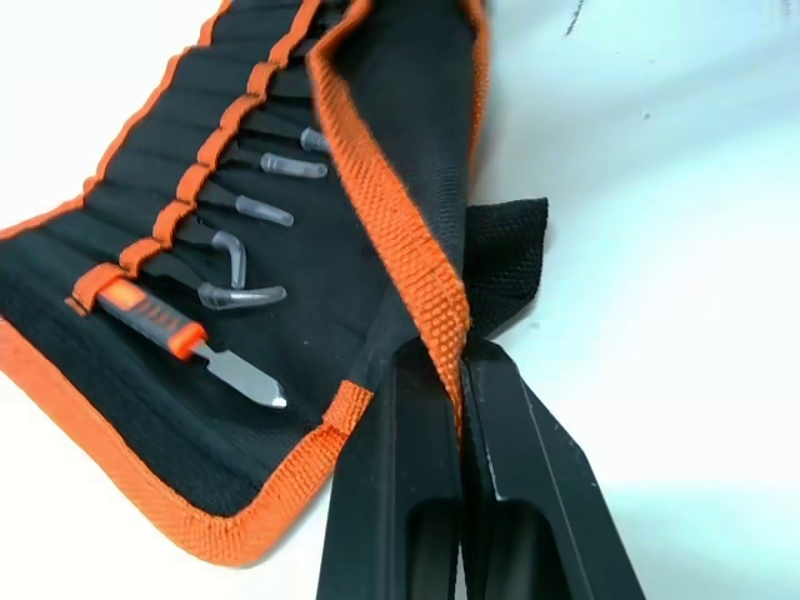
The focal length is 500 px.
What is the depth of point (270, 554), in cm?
10.3
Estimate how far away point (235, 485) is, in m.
0.104
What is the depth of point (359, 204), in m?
0.098
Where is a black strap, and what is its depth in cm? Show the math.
Pixel: (506, 256)
Edges: (502, 322), (508, 202)
Size in pixels = √((508 - 502)² + (322 - 202)²) = 120 px
Real size ≈ 2.7 cm
Depth = focal length · real size / size in pixels = 500 · 2.7 / 120 = 11.2 cm
